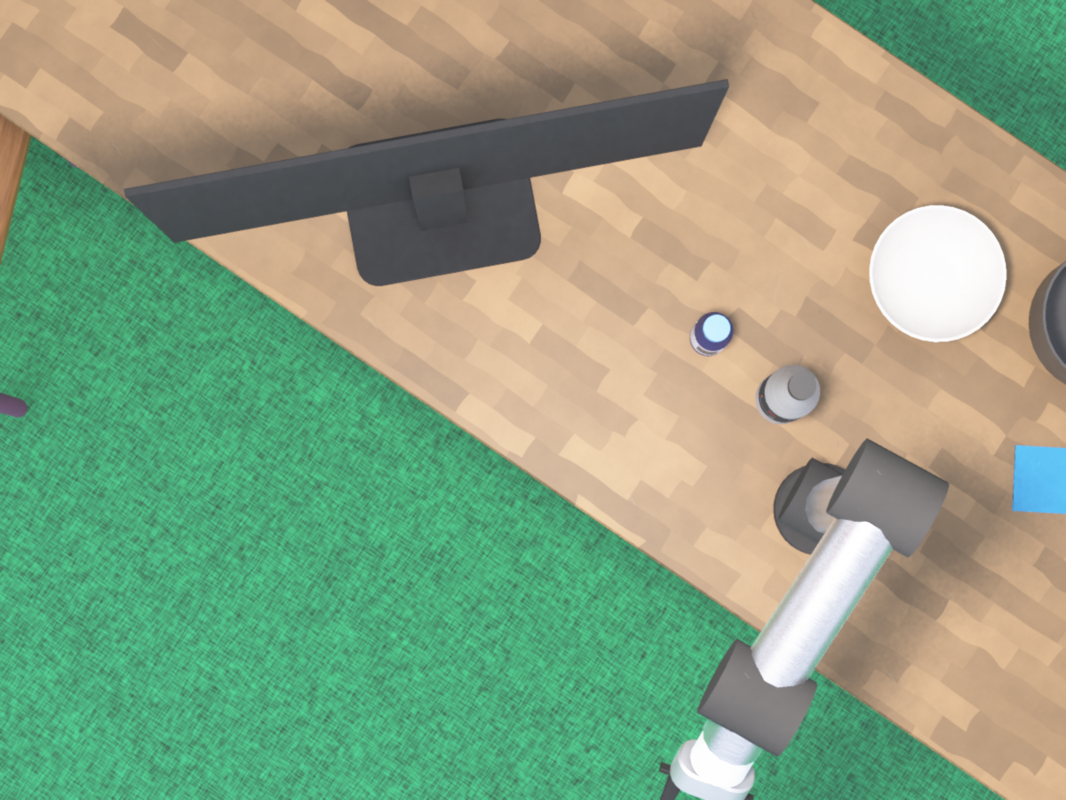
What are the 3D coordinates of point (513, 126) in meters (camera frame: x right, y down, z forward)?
(-0.019, -0.273, 2.603)

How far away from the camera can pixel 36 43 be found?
307.9 cm

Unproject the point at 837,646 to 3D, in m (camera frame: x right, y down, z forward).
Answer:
(0.356, 0.289, 3.043)

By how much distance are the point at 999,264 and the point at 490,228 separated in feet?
1.953

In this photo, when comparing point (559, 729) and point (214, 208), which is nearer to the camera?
point (214, 208)

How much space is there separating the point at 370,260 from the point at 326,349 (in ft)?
2.617

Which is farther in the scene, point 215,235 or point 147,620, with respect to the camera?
point 147,620

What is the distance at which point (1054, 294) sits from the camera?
306.7 centimetres

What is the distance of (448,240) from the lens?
3.059m

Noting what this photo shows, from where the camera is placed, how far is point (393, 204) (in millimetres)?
3061

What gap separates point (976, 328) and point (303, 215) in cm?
78.7

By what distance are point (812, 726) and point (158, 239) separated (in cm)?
120.1

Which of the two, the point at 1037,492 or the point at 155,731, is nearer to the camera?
the point at 1037,492

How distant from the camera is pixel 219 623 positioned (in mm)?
3815

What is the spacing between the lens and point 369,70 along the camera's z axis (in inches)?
121.27

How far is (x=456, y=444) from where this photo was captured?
12.578ft

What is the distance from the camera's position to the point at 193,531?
382.3 cm
